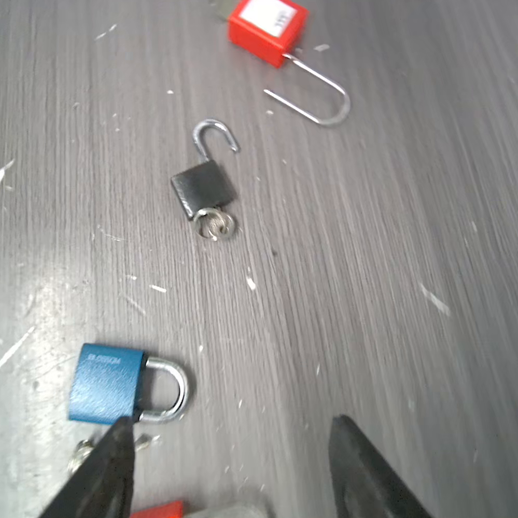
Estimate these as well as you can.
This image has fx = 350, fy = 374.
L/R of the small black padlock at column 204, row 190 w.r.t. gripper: Left.
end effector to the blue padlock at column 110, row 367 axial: 7.9 cm.
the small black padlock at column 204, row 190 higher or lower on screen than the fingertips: Higher.
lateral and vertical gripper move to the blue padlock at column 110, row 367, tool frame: 6.7 cm to the left, 6.0 cm down.
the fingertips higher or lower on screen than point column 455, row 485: Higher.
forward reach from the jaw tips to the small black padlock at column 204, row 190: 15.3 cm.
